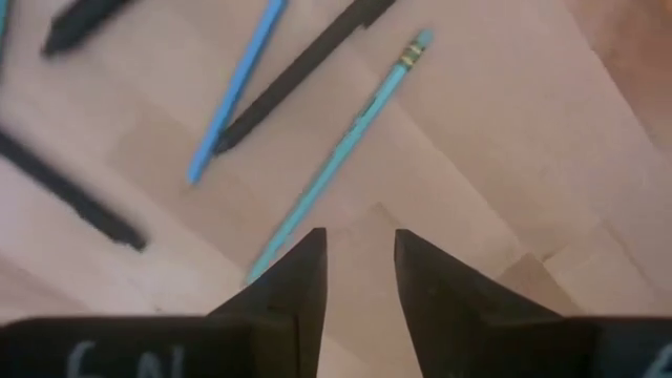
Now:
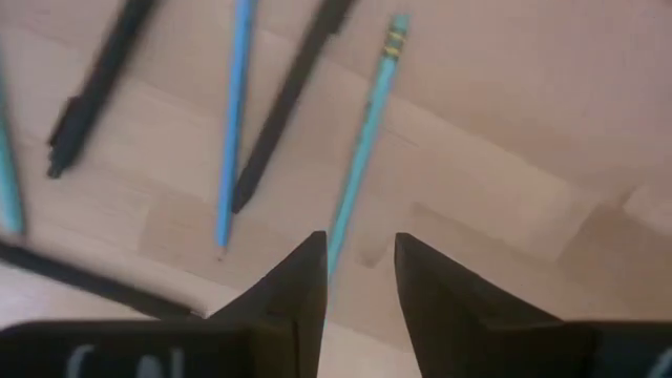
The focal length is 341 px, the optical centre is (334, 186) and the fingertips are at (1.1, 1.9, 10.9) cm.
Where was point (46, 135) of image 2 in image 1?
[54, 12]
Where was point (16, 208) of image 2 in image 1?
out of view
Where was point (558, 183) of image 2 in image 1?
[500, 225]
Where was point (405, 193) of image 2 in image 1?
[373, 191]
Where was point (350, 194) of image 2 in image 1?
[326, 175]
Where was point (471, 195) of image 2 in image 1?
[428, 211]
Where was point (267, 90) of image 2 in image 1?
[287, 54]
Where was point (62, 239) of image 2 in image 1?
[30, 122]
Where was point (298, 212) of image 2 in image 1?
[273, 175]
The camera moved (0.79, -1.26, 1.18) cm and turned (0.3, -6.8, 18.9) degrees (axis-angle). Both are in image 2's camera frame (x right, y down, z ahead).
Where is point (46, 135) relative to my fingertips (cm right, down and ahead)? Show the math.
Match in image 1: (54, 12)
Lens distortion: small
Without the rotation = (54, 12) rotated by (-0.3, 6.8, -18.9) degrees = (80, 114)
Disparity in x = 80 − 46 = 34 px
Pixels from centre = 80 − 334 = -254 px
Depth = (focal length × move right − pixels from centre × move ahead) ÷ disparity = (341 × 0.79 − (-254) × 1.18) ÷ 34 = (269.39 − (-299.72)) ÷ 34 = 569.11 ÷ 34 = 16.7 cm
Right of the camera ≈ -14.3 cm
Down from the camera ≈ -2.5 cm
From the fingertips = (right, down, depth) − fingertips = (-14.3, -2.5, 16.7) − (1.1, 1.9, 10.9) = (-15.4, -4.4, 5.8) cm
Between the fingers? no
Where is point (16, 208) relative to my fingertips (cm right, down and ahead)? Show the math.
Match in image 1: out of view, so can't triangulate
Depth by eye ≈ 18.4 cm
Right of the camera ≈ -17.4 cm
Down from the camera ≈ 1.2 cm
From the fingertips = (right, down, depth) − fingertips = (-17.4, 1.2, 18.4) − (1.1, 1.9, 10.9) = (-18.5, -0.7, 7.5) cm
Between the fingers? no
